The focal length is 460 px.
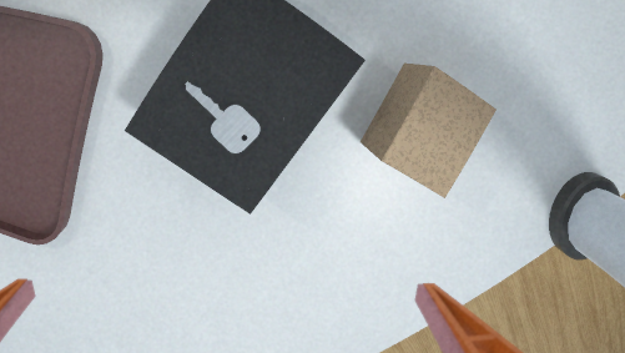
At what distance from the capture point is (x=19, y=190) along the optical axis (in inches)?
13.87

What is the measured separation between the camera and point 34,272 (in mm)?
377

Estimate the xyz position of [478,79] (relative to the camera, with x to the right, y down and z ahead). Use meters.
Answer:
(0.146, -0.086, 0.381)

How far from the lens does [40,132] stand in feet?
1.12

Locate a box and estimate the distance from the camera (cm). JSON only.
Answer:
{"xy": [252, 74], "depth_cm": 29.2}

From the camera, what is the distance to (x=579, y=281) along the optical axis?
140.0cm

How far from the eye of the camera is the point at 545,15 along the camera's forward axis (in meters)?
0.37

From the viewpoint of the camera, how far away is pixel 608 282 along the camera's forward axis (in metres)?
1.42

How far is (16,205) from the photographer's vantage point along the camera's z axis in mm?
355

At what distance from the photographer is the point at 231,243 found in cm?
39.3

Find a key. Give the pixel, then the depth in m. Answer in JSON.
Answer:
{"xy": [228, 121], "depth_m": 0.294}

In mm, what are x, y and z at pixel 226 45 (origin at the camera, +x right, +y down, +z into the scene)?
(-54, -85, 285)
